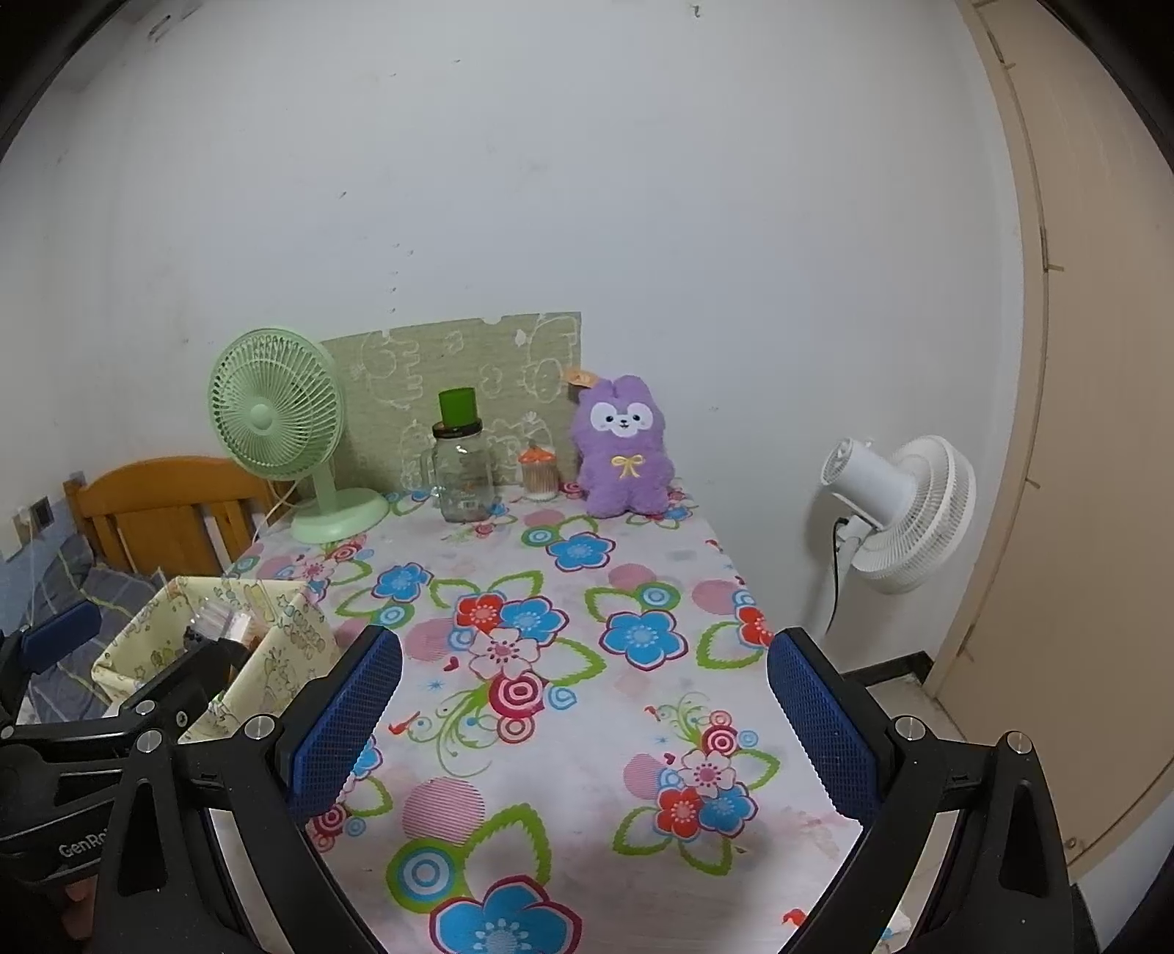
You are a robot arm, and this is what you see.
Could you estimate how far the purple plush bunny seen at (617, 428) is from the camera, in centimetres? 63.4
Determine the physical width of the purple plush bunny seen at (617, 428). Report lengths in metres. 0.119
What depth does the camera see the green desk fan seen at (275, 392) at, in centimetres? 45.8
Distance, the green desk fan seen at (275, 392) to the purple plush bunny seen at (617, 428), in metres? 0.468
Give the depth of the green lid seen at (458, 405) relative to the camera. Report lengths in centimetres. 58.3
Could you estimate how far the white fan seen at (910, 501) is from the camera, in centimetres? 59.6
